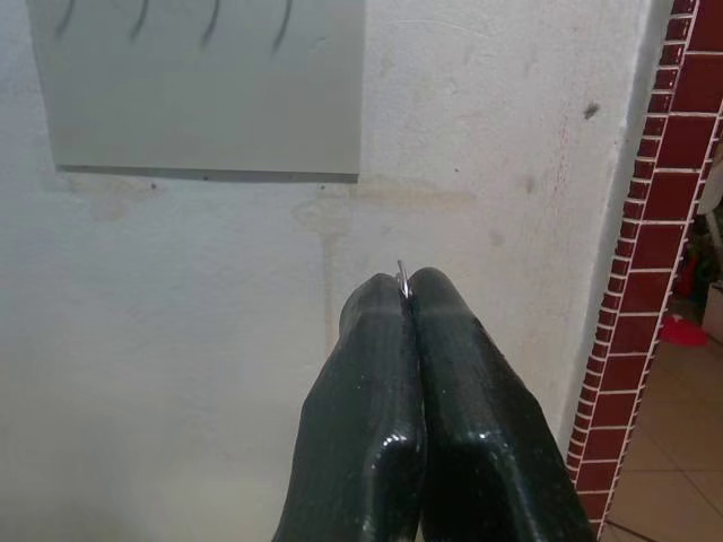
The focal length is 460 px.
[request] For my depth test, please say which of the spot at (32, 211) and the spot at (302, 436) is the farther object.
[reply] The spot at (32, 211).
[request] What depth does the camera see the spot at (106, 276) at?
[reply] Approx. 0.504 m.
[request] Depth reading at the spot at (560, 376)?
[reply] Approx. 0.567 m.
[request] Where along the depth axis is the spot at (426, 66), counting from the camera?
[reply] Approx. 0.439 m.
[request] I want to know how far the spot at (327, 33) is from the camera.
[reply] Approx. 0.422 m.
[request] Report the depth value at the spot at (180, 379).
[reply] Approx. 0.553 m.
